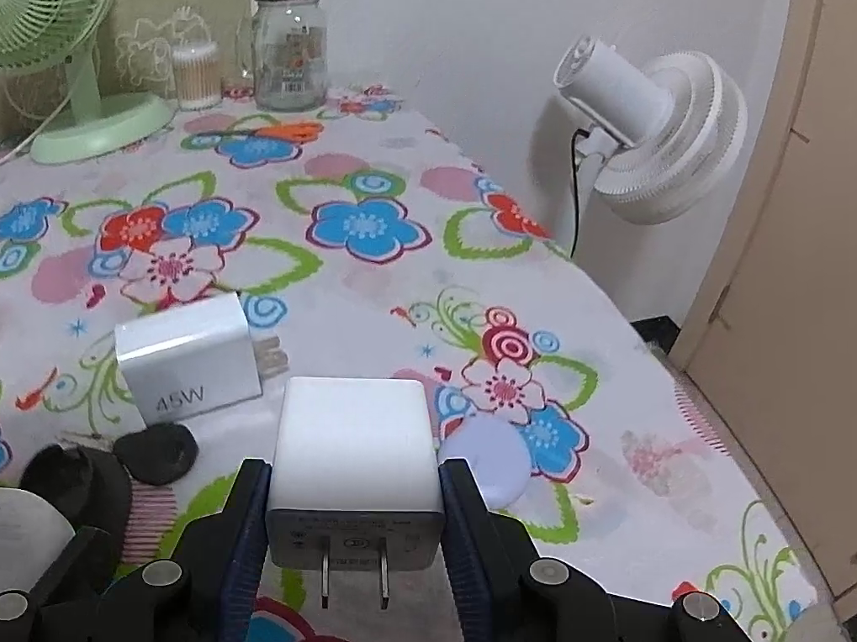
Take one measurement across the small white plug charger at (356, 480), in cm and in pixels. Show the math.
True span ≈ 4.9 cm
Edges: (355, 571), (359, 379)
Span in the image = √((359 − 355)² + (571 − 379)²) = 192 px
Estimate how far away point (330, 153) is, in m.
0.43
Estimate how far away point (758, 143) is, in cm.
81.3
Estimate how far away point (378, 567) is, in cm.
11.9
